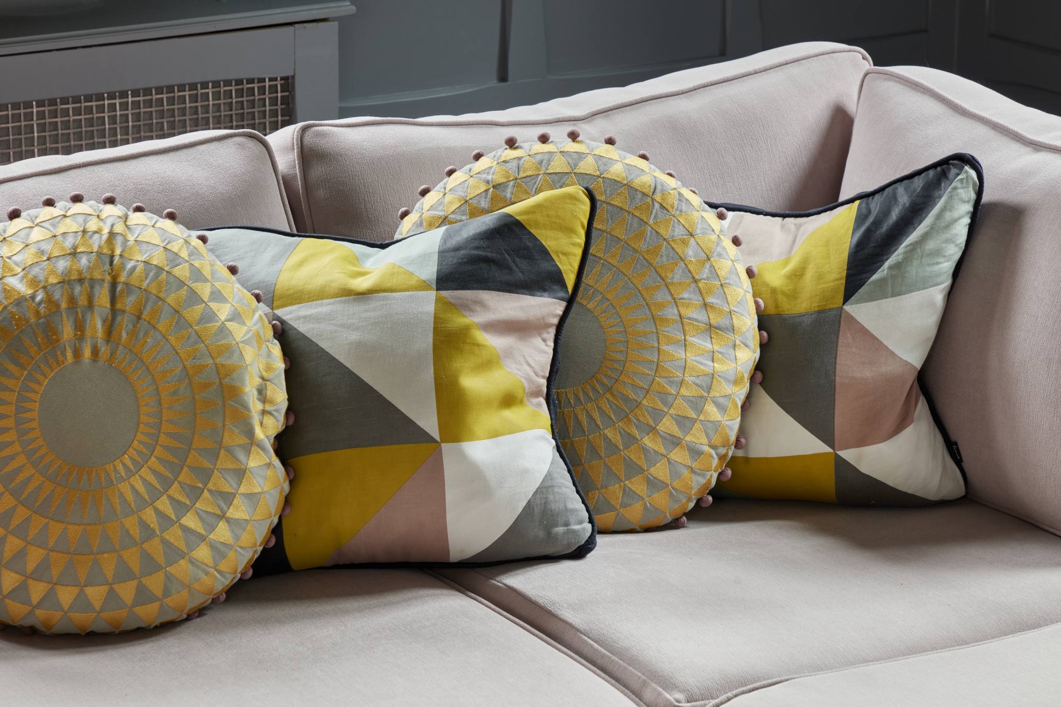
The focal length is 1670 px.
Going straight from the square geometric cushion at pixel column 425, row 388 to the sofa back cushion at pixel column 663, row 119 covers 2.3ft.
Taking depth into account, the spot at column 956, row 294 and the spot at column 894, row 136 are 1.0ft apart.
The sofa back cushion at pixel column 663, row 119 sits 8.0ft from the camera.
